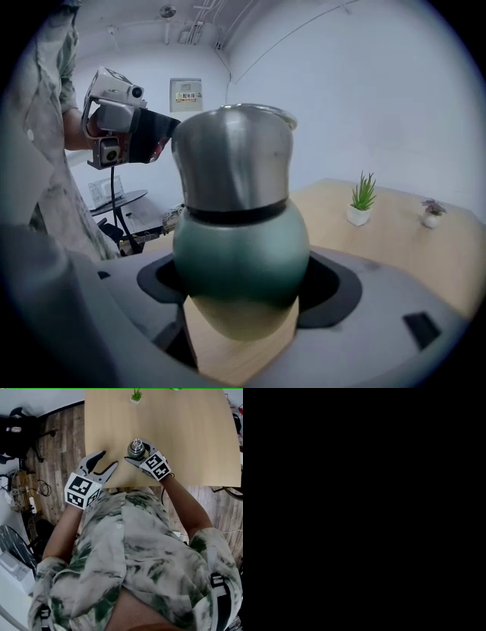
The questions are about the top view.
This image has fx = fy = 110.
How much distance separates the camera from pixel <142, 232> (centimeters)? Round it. 140
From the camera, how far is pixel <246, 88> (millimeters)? 1211
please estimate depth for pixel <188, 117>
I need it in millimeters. 1358
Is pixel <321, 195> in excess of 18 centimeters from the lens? yes
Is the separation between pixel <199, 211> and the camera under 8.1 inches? yes
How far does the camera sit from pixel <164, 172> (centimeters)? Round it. 144
